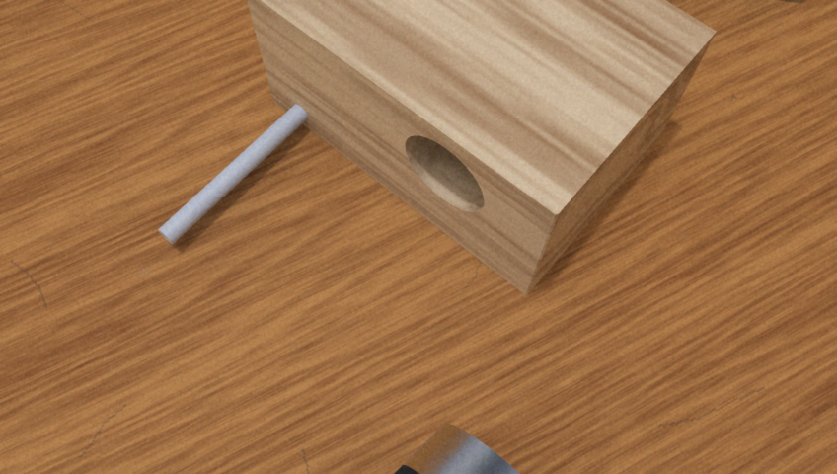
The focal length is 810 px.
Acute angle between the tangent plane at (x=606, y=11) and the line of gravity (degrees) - 90 degrees
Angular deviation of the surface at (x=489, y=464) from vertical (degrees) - 64 degrees
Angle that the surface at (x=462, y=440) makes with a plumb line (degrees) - 44 degrees
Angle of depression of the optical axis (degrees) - 65 degrees
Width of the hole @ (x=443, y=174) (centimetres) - 3 cm
